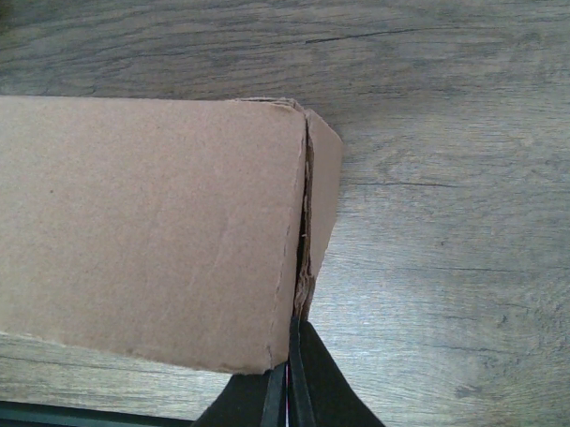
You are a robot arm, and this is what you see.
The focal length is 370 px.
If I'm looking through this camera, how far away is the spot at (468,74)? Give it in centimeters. 24.3
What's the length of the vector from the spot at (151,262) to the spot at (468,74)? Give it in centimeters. 24.7
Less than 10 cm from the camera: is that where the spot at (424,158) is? Nope.
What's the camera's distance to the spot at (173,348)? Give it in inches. 2.8
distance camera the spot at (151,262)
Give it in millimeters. 77
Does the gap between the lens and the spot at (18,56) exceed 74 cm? Nope.
